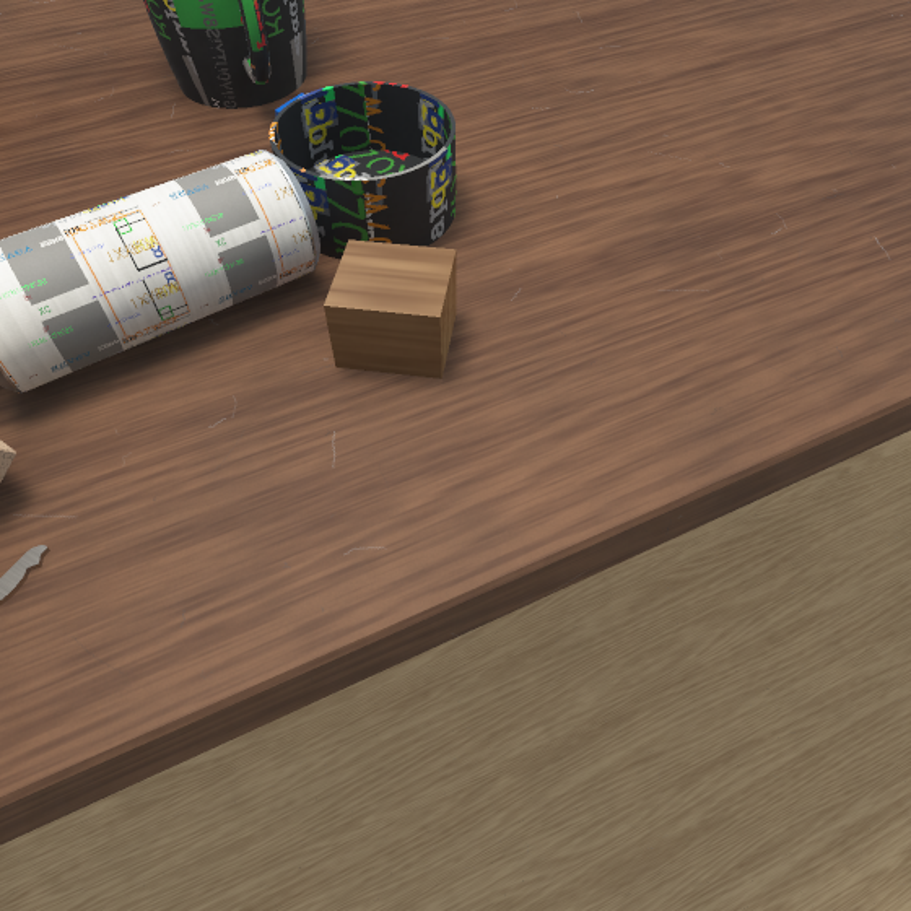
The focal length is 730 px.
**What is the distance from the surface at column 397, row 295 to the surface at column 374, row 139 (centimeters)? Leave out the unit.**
14.5

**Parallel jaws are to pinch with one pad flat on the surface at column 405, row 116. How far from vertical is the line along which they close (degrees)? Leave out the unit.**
90

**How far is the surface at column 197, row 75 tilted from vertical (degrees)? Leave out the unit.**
7

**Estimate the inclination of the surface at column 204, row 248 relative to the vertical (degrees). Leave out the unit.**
33

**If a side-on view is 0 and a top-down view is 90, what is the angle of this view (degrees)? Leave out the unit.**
53

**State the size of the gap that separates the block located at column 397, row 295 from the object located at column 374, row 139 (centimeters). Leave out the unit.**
2.8

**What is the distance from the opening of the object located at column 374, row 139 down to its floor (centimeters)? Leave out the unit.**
3.4

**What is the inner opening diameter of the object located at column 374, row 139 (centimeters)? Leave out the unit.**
8.0

